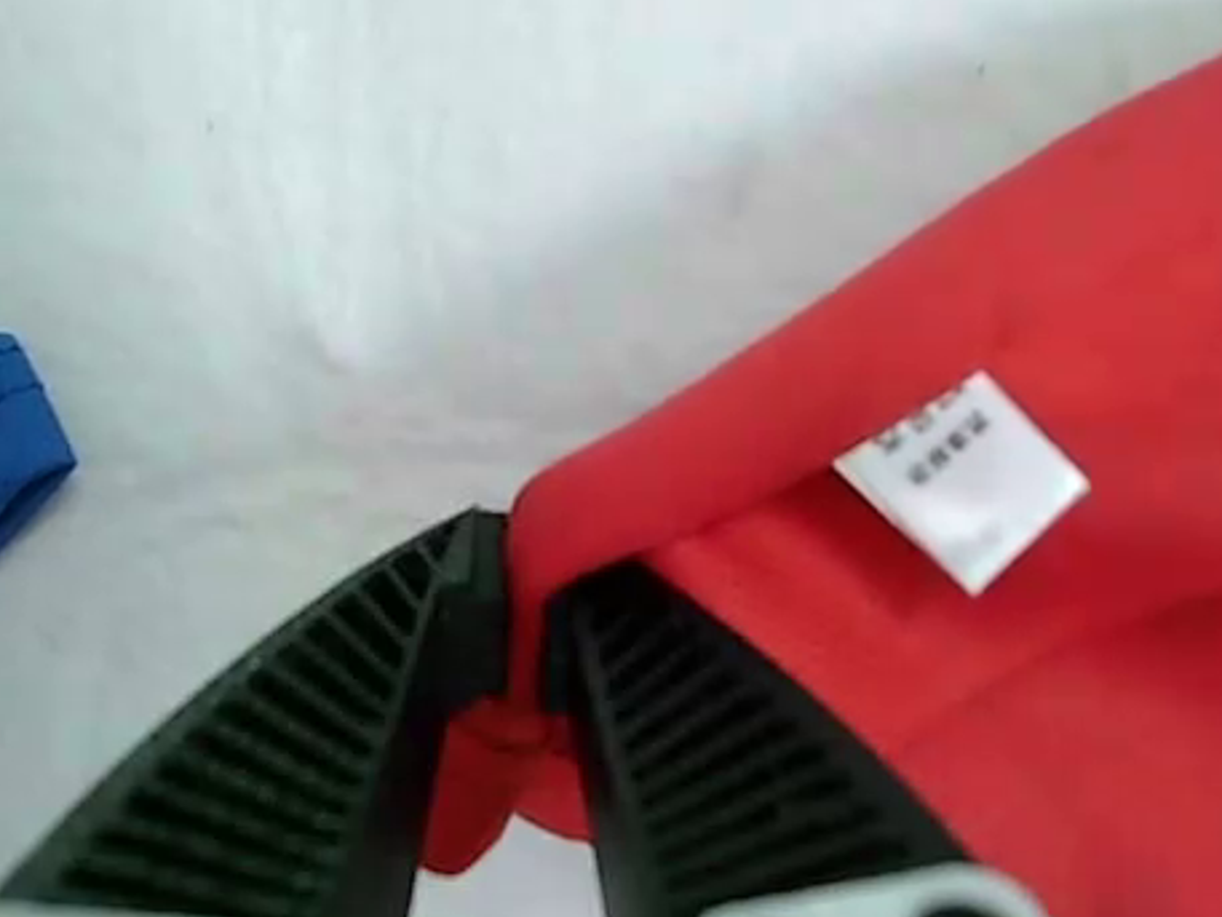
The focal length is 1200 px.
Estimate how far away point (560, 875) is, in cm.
15.0
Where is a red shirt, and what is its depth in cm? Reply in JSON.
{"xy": [1167, 675], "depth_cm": 13.3}
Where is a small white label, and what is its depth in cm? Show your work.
Pixel: (958, 479)
Edges: (905, 417), (1032, 544)
Size in pixels = √((1032 - 905)² + (544 - 417)²) = 180 px
True size ≈ 1.9 cm
Depth = focal length · true size / size in pixels = 1200 · 1.9 / 180 = 12.7 cm
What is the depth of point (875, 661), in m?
0.14
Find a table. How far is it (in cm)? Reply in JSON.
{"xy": [528, 60], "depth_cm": 15.0}
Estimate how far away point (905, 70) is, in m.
0.14
